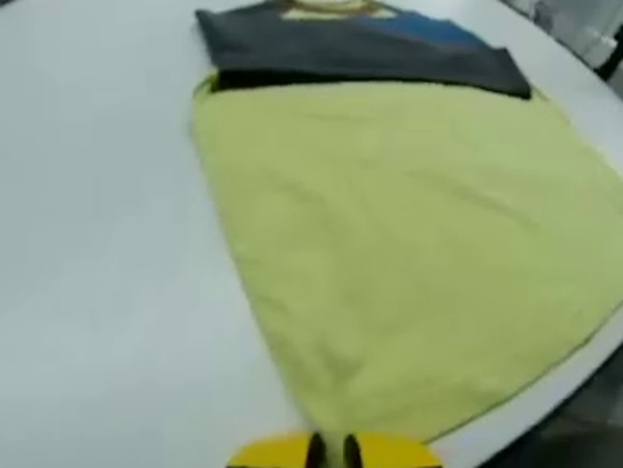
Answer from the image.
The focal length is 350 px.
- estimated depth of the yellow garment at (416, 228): 0.17 m
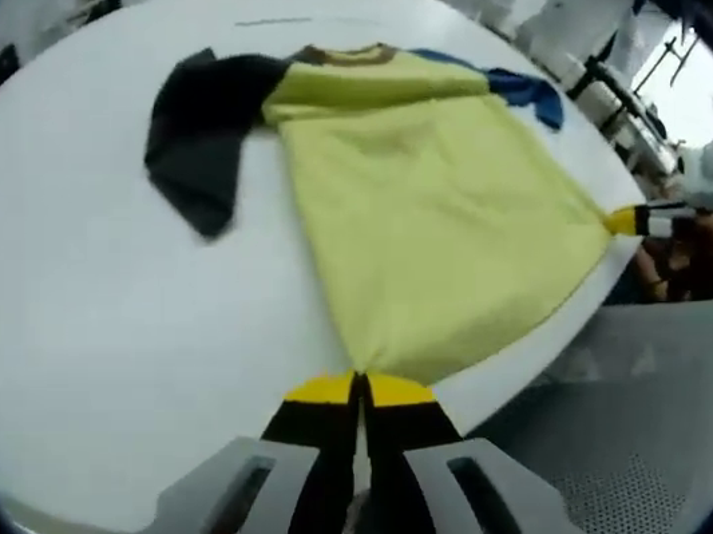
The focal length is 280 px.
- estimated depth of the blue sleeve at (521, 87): 0.35 m
